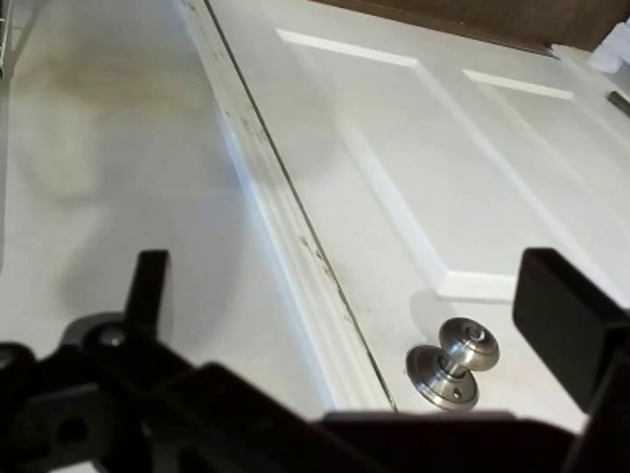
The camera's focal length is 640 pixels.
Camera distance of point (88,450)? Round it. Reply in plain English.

Along the camera's viewing axis, point (88,450) is 0.11 metres out.

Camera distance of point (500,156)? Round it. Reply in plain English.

Along the camera's viewing axis, point (500,156) is 0.80 metres out.

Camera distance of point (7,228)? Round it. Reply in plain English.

Along the camera's viewing axis, point (7,228) is 0.39 metres out.

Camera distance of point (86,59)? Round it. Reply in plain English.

Along the camera's viewing axis, point (86,59) is 0.59 metres out.

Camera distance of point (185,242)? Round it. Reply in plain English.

Along the camera's viewing axis, point (185,242) is 0.45 metres out.

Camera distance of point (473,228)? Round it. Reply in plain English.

Along the camera's viewing axis, point (473,228) is 0.64 metres out.

